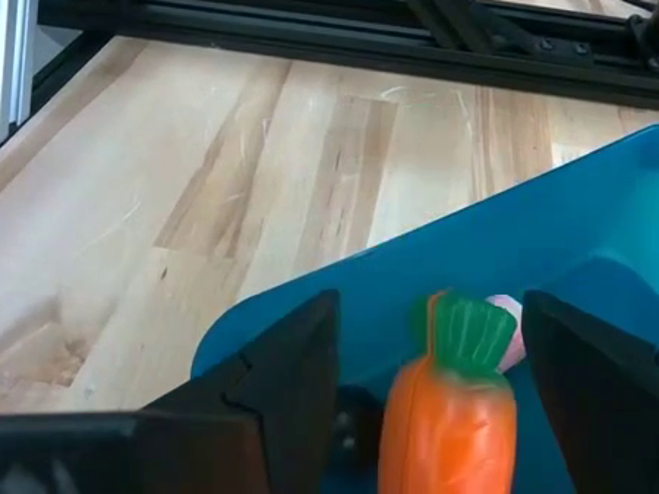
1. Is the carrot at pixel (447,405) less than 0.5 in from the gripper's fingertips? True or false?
false
